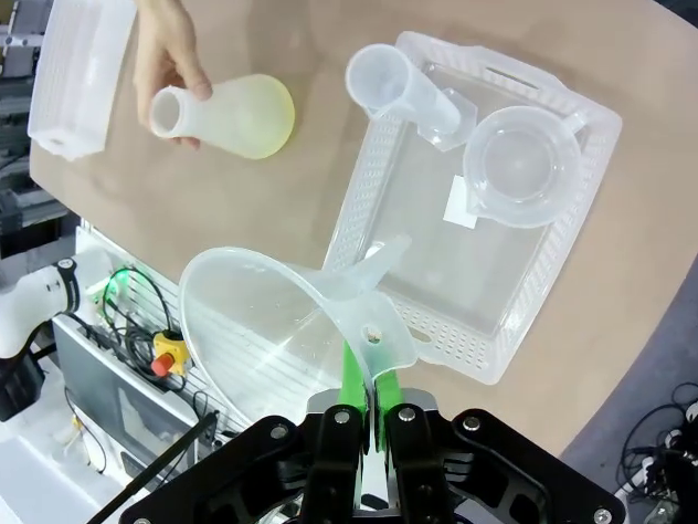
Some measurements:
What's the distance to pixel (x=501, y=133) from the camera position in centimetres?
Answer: I'd say 38.4 centimetres.
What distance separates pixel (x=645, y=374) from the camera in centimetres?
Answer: Its depth is about 114.0 centimetres.
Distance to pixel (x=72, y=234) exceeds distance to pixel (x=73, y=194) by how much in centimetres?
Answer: By about 143.9 centimetres.
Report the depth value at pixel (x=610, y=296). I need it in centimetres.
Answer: 38.2 centimetres from the camera.
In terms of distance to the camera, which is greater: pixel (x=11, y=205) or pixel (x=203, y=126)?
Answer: Pixel (x=11, y=205) is the farther one.
